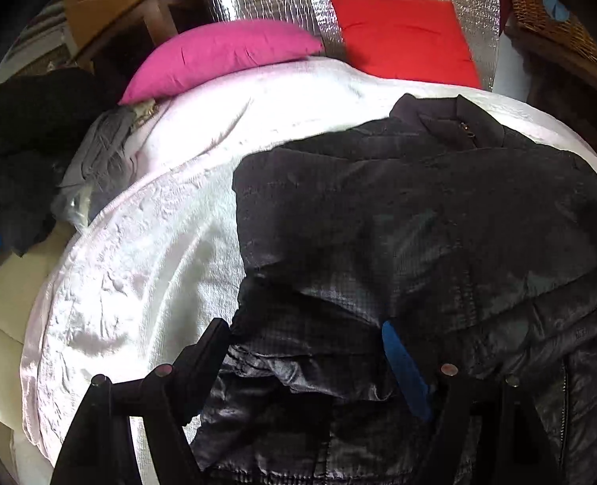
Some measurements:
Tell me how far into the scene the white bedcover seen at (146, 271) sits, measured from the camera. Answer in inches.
The camera is 8.0 inches from the white bedcover seen at (146, 271).
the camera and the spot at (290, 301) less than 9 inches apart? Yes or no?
yes
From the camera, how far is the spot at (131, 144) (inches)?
Roughly 15.0 inches from the viewpoint.
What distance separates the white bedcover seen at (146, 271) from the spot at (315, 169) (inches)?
That's roughly 7.2 inches.
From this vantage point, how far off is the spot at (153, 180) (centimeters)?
35.4 centimeters, roughly.
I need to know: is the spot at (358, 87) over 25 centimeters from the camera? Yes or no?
yes
